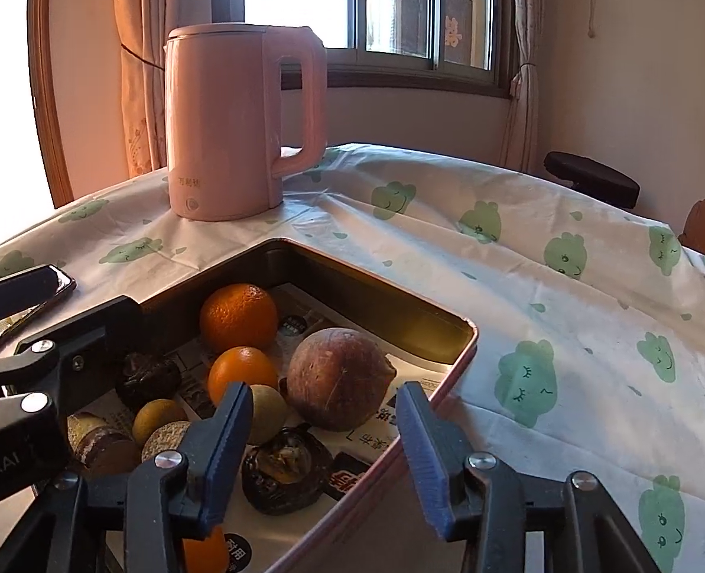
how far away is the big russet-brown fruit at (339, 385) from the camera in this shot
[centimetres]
Estimated at 14.7 centimetres.
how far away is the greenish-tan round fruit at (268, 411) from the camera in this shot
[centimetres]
Estimated at 13.6 centimetres.
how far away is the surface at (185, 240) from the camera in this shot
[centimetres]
Estimated at 32.8 centimetres.
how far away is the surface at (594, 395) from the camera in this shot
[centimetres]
Estimated at 18.6 centimetres.
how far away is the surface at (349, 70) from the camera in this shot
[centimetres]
Estimated at 119.1 centimetres.
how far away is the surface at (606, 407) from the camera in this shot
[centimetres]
Estimated at 17.7 centimetres.
